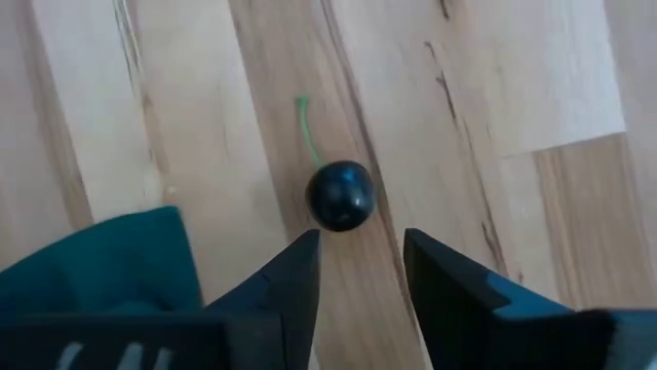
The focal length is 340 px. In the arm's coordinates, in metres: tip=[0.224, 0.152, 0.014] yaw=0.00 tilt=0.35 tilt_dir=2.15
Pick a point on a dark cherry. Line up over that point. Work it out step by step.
Dark cherry: at (341, 196)
Spot straight below the gripper: (372, 229)
Gap right in the image: about -0.010 m
Gap up in the image: about 0.015 m
Image right, in the arm's axes = (cos(yaw), sin(yaw)) = (cos(0.00), sin(0.00)) = (1.000, 0.000)
Image up, in the arm's axes = (-sin(yaw), cos(yaw)) = (0.000, 1.000)
Move = gap right * image right + gap up * image up = -0.010 * (1.000, 0.000) + 0.015 * (0.000, 1.000) = (-0.010, 0.015) m
Goal = tip + move = (0.224, 0.152) + (-0.010, 0.015) = (0.214, 0.167) m
Distance to move = sqrt((-0.010)^2 + 0.015^2) = 0.018 m
Lined up before the move (within 0.02 m)? 0.018 < 0.02, so yes
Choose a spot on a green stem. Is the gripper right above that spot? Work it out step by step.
Green stem: at (302, 101)
Spot straight below the gripper: (372, 229)
Gap right in the image: about -0.029 m
Gap up in the image: about 0.051 m
Image right, in the arm's axes = (cos(yaw), sin(yaw)) = (cos(0.00), sin(0.00)) = (1.000, 0.000)
Image up, in the arm's axes = (-sin(yaw), cos(yaw)) = (0.000, 1.000)
Move = gap right * image right + gap up * image up = -0.029 * (1.000, 0.000) + 0.051 * (0.000, 1.000) = (-0.029, 0.051) m
Goal = tip + move = (0.224, 0.152) + (-0.029, 0.051) = (0.195, 0.203) m
Distance to move = sqrt((-0.029)^2 + 0.051^2) = 0.059 m
Lined up (within 0.02 m)? 0.059 >= 0.02, so no
